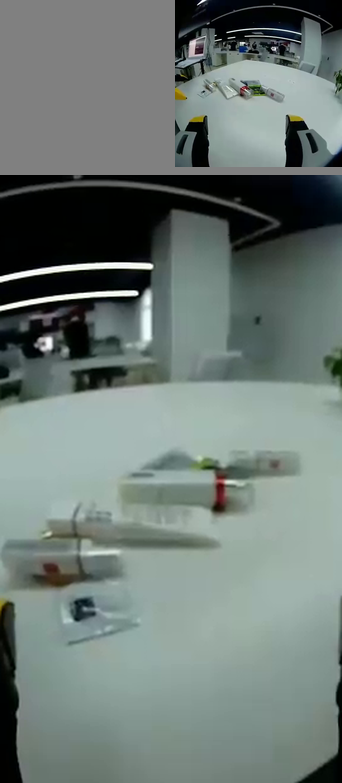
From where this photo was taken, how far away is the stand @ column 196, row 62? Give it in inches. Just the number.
17.4

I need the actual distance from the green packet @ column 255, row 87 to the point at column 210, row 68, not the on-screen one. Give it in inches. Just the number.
123.7

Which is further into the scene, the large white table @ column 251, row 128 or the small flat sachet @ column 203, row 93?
small flat sachet

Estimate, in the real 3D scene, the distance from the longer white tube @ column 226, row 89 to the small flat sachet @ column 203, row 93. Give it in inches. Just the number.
5.0

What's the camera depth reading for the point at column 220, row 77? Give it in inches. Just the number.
18.8

